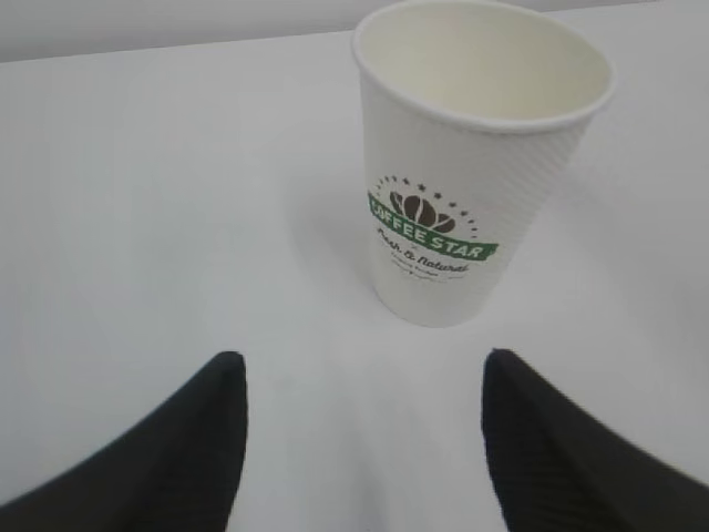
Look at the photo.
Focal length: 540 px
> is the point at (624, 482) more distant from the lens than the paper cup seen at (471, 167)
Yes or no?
no
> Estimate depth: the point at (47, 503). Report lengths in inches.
2.6 in
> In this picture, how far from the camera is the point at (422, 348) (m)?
0.238 m
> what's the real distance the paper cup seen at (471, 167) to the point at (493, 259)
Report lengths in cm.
5.6 cm
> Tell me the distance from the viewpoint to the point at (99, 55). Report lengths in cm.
40.0 cm
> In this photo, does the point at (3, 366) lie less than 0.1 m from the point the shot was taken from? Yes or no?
no
